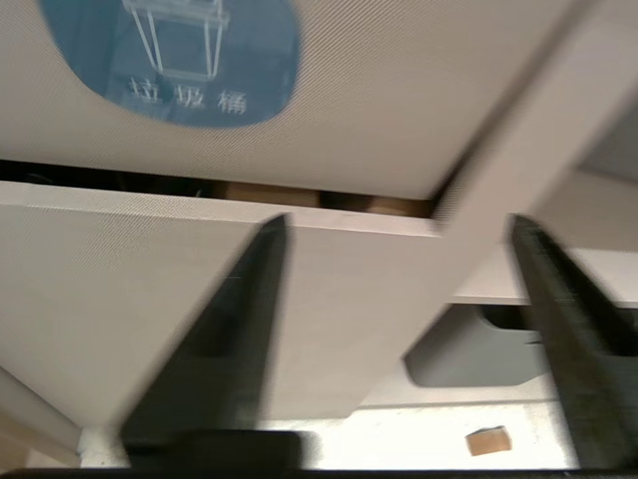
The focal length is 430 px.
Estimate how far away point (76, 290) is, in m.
0.30
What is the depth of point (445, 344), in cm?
61.9
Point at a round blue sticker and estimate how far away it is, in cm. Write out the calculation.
Location: (169, 59)
Endpoints: (67, 64), (298, 64)
Span in the image = 298 − 67 = 231 px
Physical span ≈ 9.7 cm
Depth = focal length × physical span ÷ span in the image = 430 × 9.7 ÷ 231 = 18.1 cm
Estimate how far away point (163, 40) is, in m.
0.18
